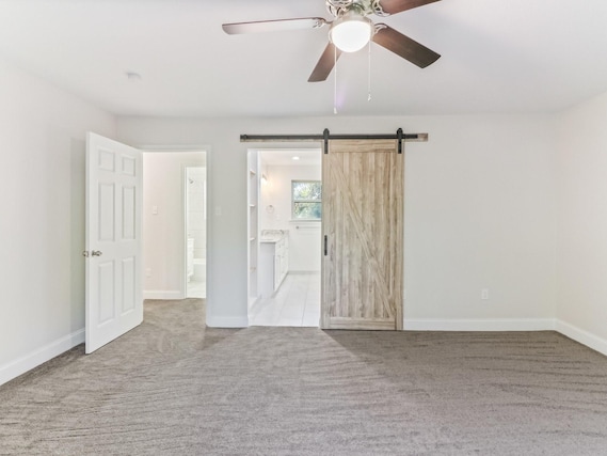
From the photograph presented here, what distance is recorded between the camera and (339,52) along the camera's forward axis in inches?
86.6

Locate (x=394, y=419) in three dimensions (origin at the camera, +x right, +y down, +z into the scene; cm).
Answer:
(58, 122, 202)

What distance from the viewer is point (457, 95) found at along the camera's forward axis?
3.02 m

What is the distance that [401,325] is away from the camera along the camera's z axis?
3.66m

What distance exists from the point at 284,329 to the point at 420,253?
181 centimetres

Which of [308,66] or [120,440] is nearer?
[120,440]

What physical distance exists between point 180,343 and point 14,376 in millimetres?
1254

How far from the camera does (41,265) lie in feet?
9.53

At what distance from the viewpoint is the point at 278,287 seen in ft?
19.0

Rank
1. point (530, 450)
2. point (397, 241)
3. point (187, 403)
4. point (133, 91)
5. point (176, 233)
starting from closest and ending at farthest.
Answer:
point (530, 450), point (187, 403), point (133, 91), point (397, 241), point (176, 233)

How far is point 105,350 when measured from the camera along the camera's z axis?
316 cm

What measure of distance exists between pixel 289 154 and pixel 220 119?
256 cm

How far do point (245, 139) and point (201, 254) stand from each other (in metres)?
4.04

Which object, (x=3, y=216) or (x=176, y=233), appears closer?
(x=3, y=216)

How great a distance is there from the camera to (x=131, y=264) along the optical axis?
12.3 feet

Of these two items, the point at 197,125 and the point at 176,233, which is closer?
the point at 197,125

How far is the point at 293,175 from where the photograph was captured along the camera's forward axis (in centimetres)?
734

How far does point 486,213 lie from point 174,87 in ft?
11.5

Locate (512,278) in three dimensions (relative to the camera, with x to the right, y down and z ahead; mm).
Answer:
(2415, 578, 3599)

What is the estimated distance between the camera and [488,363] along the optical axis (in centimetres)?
276

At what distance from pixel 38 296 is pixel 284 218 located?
492 cm

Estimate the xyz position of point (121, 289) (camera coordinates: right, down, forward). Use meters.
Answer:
(-1.98, 0.67, 3.56)

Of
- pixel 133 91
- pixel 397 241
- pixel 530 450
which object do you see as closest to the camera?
pixel 530 450
